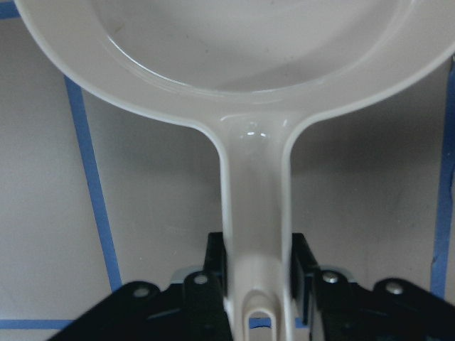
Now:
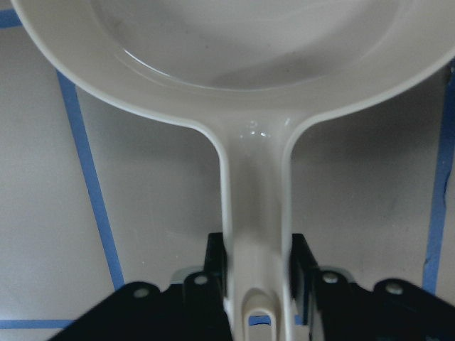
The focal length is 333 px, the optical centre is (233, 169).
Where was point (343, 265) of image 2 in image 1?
[349, 264]
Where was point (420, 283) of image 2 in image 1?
[428, 283]
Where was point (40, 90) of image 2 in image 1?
[44, 90]
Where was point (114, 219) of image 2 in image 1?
[115, 220]
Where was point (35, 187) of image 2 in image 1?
[37, 188]
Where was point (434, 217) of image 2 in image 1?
[440, 212]
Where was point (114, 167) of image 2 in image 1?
[116, 165]
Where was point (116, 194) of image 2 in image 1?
[118, 193]
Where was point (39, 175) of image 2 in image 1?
[42, 175]
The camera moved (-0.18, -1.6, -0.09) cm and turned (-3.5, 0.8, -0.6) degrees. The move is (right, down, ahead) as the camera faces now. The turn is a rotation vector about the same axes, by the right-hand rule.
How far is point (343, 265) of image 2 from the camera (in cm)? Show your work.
Match in image 1: (349, 264)
Lens distortion: small
With the camera's turn undone = (349, 264) rotated by (3.5, -0.8, 0.6) degrees = (341, 243)
Parallax in y = 243 - 265 = -22 px
Pixels from centre = 243 - 169 = 74 px
Depth = (focal length * move down - pixels from centre * move ahead) / parallax = (333 * (-1.6) - 74 * (-0.09)) / (-22) = (-532.8 - (-6.66)) / (-22) = -526.14 / (-22) = 23.9 cm
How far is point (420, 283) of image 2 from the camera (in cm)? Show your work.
Match in image 1: (428, 283)
Lens distortion: small
With the camera's turn undone = (428, 283) rotated by (3.5, -0.8, 0.6) degrees = (417, 262)
Parallax in y = 262 - 283 = -21 px
Pixels from centre = 262 - 169 = 93 px
Depth = (focal length * move down - pixels from centre * move ahead) / parallax = (333 * (-1.6) - 93 * (-0.09)) / (-21) = (-532.8 - (-8.37)) / (-21) = -524.43 / (-21) = 25.0 cm
